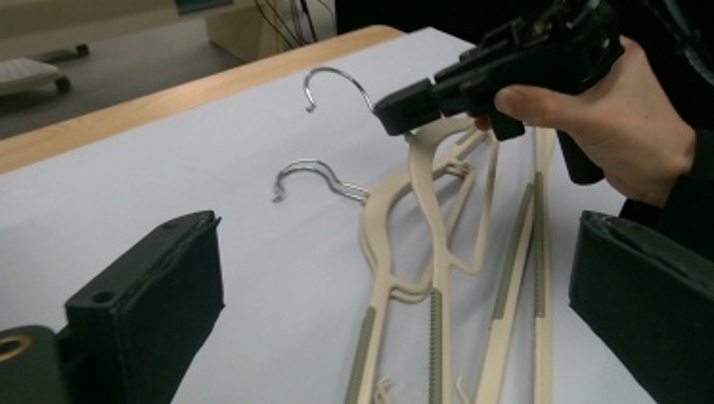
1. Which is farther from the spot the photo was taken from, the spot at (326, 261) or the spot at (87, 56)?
the spot at (87, 56)
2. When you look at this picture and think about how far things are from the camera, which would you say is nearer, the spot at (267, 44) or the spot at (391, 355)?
the spot at (391, 355)
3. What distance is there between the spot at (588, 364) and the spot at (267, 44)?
roughly 170.8 cm
